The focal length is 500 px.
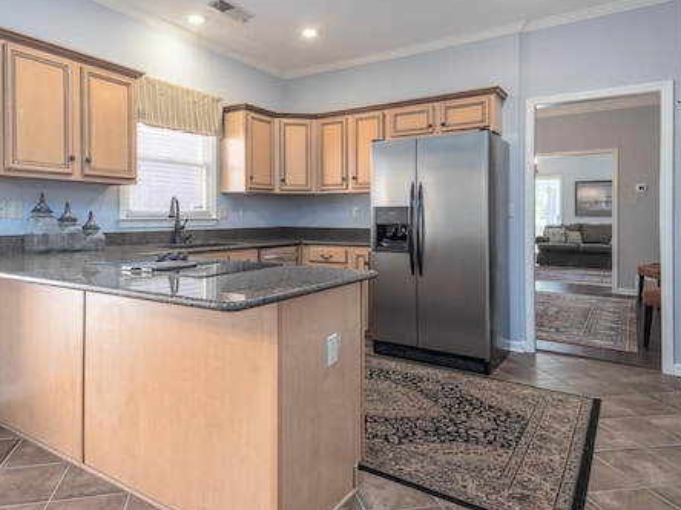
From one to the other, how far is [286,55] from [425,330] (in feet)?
9.50

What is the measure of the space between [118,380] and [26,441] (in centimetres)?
89

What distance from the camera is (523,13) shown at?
4.00m

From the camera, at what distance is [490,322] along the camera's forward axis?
12.2ft

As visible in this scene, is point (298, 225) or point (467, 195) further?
point (298, 225)

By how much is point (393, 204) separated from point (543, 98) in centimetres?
149

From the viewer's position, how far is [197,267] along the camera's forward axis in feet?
7.13

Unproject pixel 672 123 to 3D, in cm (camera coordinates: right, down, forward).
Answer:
(232, -93, 379)

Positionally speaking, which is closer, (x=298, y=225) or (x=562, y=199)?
(x=298, y=225)

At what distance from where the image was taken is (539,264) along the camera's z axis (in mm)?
10738

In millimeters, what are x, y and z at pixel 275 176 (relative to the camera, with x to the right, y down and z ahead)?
(-633, -748, 4759)

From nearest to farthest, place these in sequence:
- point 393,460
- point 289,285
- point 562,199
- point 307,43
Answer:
point 289,285, point 393,460, point 307,43, point 562,199

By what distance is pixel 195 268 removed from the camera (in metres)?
2.12

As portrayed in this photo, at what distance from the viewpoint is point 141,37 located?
3697 mm

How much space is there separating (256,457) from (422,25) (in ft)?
12.2

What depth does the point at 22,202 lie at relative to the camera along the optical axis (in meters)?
2.90

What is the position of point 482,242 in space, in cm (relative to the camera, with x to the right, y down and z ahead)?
(99, -9, 367)

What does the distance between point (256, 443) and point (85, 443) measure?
39.6 inches

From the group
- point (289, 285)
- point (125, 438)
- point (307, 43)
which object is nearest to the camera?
point (289, 285)

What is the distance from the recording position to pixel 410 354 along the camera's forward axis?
13.2 ft

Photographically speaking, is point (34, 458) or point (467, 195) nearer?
point (34, 458)

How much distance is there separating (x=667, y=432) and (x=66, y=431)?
116 inches

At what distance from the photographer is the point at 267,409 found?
1.55 metres
